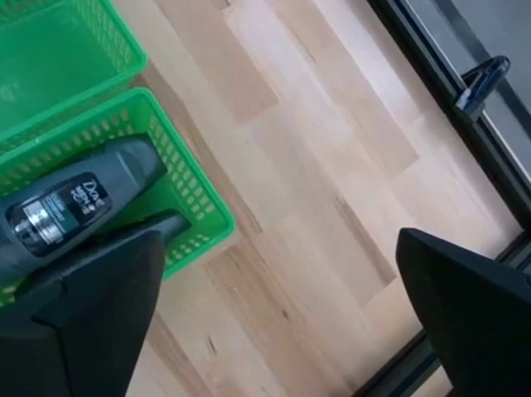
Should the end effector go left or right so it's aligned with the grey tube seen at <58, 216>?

Left for the grey tube seen at <58, 216>.

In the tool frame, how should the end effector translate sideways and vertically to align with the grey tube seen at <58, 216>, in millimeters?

Go 117 millimeters left and 31 millimeters down.

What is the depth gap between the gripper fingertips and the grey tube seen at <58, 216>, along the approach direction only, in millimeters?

91 millimeters ahead.

